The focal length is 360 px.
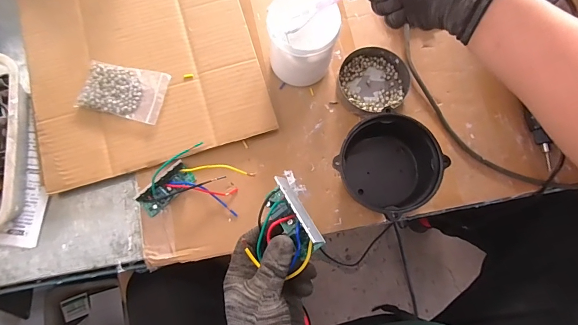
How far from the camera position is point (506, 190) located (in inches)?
20.34

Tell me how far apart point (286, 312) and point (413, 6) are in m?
0.341

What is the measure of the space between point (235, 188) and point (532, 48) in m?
0.376

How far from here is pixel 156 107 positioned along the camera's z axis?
1.696 ft

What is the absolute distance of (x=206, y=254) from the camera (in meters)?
0.485

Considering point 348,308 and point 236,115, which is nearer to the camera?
point 236,115

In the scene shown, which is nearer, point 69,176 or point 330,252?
point 69,176

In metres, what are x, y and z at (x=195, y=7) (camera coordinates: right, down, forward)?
(-0.147, -0.245, 0.559)

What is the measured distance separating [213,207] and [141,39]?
28.6 centimetres

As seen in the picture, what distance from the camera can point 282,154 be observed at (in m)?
0.522

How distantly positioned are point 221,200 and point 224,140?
0.087 metres

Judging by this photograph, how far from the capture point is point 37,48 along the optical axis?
53.5cm

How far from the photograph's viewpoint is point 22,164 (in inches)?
19.59

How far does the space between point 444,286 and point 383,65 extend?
2.372 feet

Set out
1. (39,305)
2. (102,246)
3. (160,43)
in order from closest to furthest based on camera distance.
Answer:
1. (102,246)
2. (160,43)
3. (39,305)

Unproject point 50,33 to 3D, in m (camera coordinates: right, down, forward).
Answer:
(-0.366, -0.197, 0.544)

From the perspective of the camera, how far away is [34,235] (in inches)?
19.21

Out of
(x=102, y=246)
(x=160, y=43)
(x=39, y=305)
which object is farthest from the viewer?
(x=39, y=305)

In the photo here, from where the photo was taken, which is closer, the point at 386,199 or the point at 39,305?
the point at 386,199

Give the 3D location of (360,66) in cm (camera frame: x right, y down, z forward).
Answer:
(11.2, -14.9, 55.5)

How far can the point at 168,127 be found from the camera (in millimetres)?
512

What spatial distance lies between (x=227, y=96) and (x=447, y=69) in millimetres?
345

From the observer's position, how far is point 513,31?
323 millimetres
